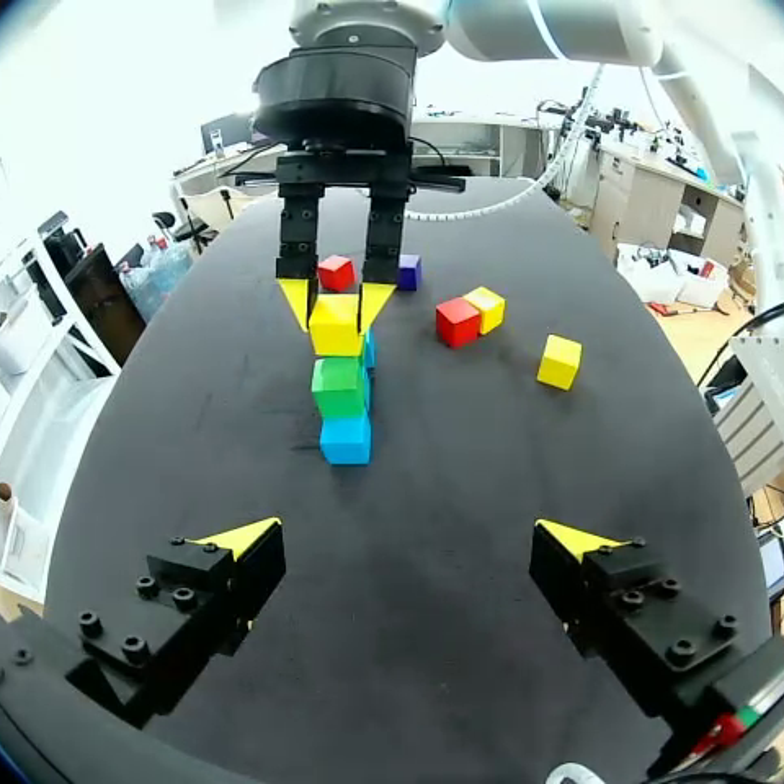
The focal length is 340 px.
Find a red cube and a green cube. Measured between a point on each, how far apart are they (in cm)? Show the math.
Red cube: pixel (458, 322), depth: about 29.6 cm
Green cube: pixel (337, 383), depth: about 22.0 cm
Difference across the image: about 10.7 cm
Depth difference = 29.6 - 22.0 = 7.6 cm
Straight-line distance = sqrt(difference across the image^2 + depth difference^2) = sqrt(10.7^2 + 7.6^2) = 13.1 cm
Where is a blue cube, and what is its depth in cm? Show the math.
Position in the image: (345, 436)
Opposite edges: (320, 440), (369, 440)
Size in the image = 369 - 320 = 49 px
True size: about 3.4 cm
Depth = focal length * true size / size in the image = 340 * 3.4 / 49 = 23.6 cm
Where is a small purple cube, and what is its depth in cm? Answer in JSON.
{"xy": [410, 270], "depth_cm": 35.7}
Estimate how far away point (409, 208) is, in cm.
54.2
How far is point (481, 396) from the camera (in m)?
0.280
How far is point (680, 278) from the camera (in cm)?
143.3
